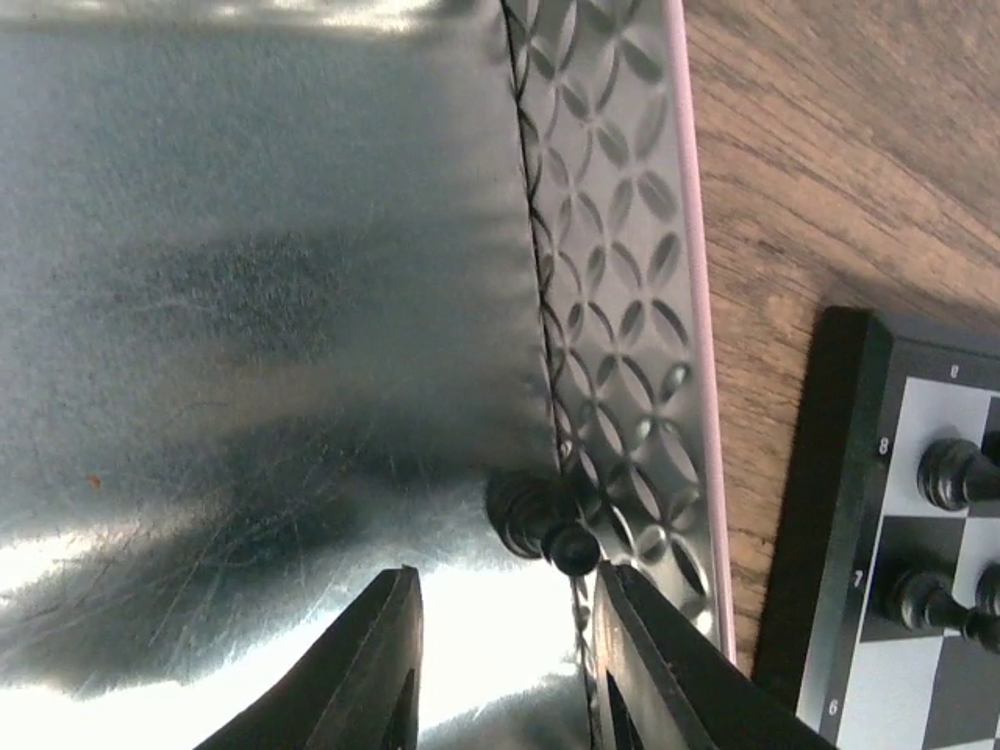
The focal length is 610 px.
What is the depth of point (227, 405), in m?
0.10
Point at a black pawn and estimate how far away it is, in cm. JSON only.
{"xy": [957, 477], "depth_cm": 14.1}
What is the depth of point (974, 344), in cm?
14.8
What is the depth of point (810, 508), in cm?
14.5
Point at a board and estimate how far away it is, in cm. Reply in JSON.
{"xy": [894, 383], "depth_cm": 13.9}
